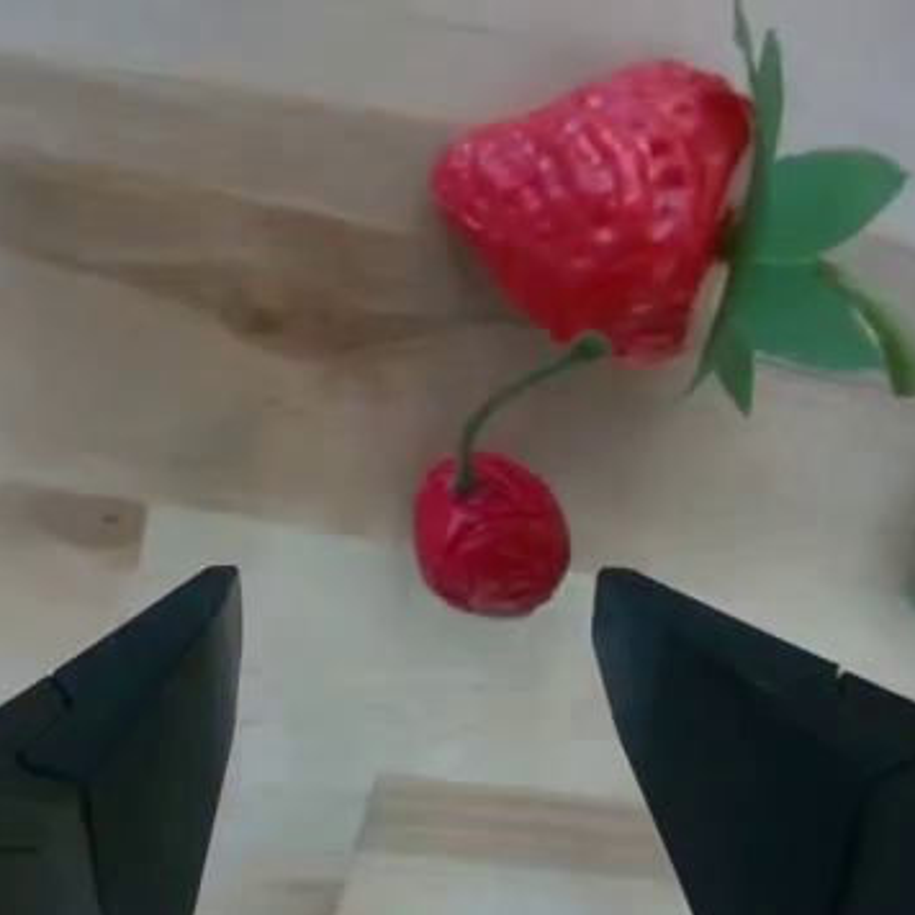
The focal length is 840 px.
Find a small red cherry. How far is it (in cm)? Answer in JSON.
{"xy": [492, 535], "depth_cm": 10.8}
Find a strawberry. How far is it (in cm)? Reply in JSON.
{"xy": [602, 209], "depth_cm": 8.0}
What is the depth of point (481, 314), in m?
0.113
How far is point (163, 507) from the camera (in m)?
0.123
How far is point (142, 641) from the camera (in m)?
0.081
